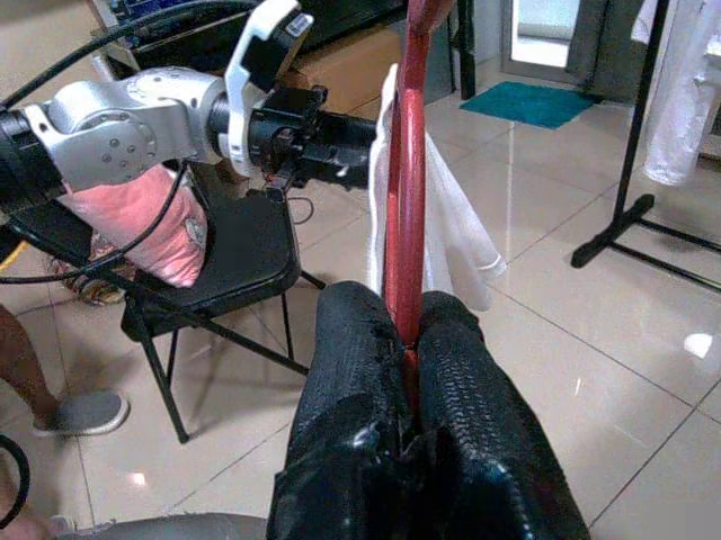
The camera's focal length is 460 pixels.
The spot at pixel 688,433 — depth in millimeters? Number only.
835
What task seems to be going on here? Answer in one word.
Hanging
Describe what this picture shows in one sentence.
A black gripper holds a red hanger-like object upright while a silver and white robot arm holds white fabric beside it, with a black folding chair, a pink cushion and a black rack on a shiny tiled floor.
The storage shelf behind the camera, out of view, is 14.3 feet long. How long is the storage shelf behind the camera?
The storage shelf is 14.3 feet long.
